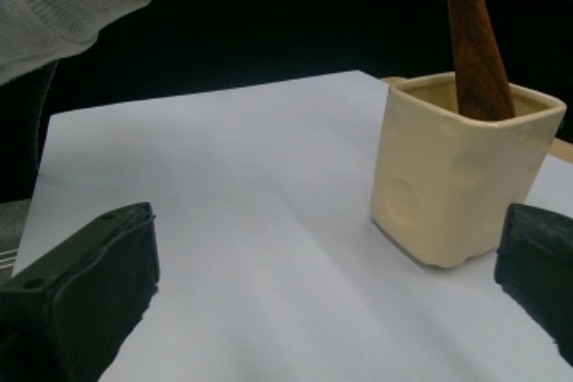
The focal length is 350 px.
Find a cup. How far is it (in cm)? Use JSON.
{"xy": [459, 163], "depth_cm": 18.7}
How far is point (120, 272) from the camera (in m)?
0.073
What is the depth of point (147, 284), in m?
0.084
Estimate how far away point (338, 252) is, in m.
0.251
